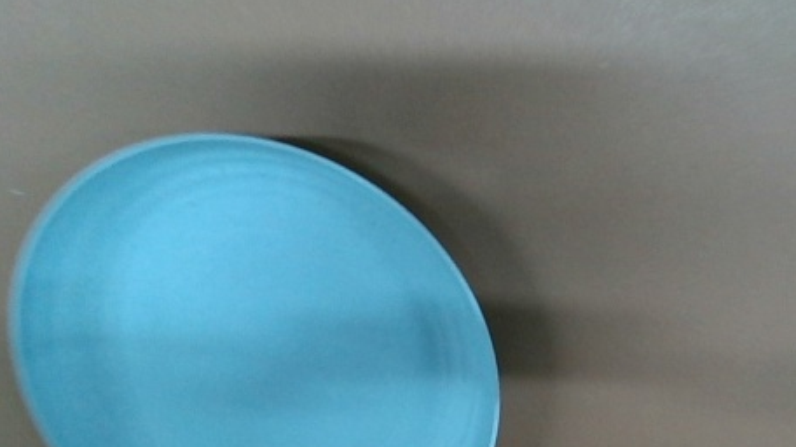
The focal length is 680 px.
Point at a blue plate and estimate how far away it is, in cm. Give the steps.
Position in the image: (252, 357)
Opposite edges: (13, 286), (496, 430)
Size in the image = √((496 - 13)² + (430 - 286)²) = 504 px
Physical size ≈ 20.5 cm
Depth = focal length × physical size / size in the image = 680 × 20.5 / 504 = 27.7 cm
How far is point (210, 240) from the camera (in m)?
0.270
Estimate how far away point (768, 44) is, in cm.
22.6
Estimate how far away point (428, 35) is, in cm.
23.8
